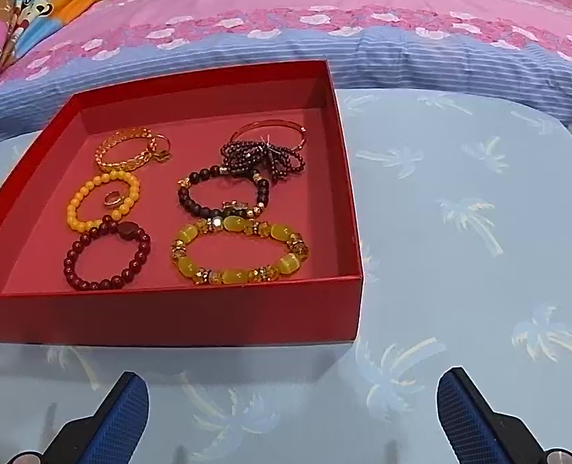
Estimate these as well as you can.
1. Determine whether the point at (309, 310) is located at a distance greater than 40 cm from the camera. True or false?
false
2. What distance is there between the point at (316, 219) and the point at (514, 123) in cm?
22.6
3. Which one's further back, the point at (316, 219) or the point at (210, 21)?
point at (210, 21)
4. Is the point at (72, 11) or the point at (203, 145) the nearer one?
point at (203, 145)
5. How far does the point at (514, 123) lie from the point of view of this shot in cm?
33.9
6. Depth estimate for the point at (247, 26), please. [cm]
46.8
